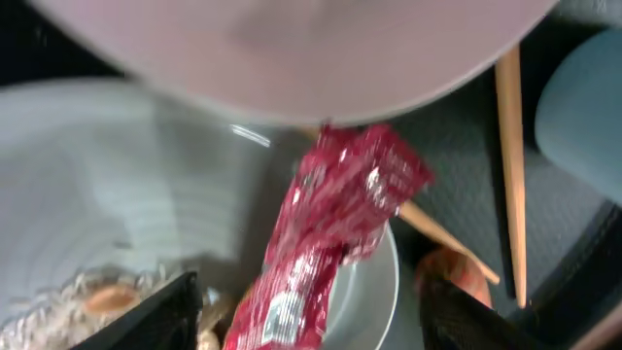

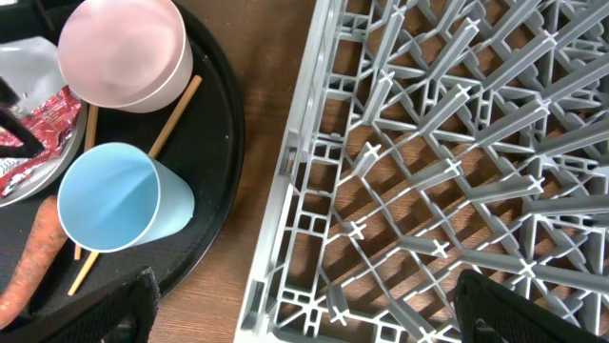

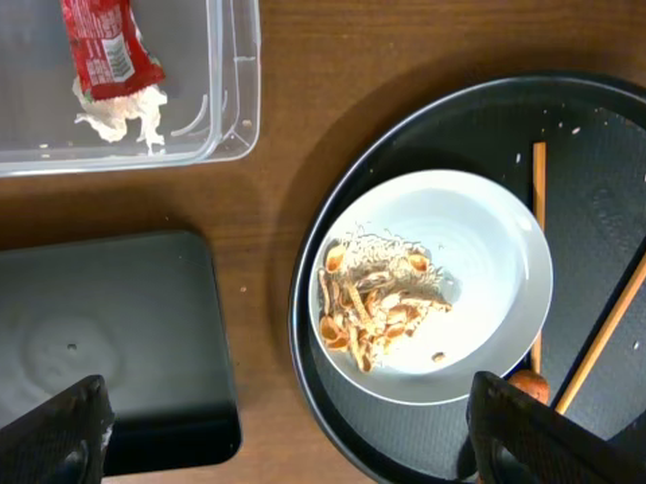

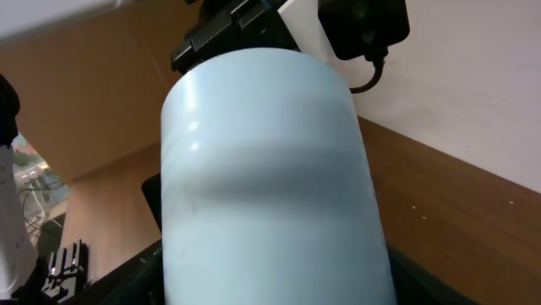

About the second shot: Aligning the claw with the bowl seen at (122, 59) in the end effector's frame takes 19.1 cm to the left and 4.4 cm up.
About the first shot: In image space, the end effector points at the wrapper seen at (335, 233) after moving up.
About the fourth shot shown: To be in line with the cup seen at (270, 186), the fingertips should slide 0.1 cm to the right.
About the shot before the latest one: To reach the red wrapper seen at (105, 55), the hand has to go left.
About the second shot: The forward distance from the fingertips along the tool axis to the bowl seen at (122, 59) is 26.9 cm.
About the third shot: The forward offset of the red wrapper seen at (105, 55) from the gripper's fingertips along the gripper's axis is 23.2 cm.
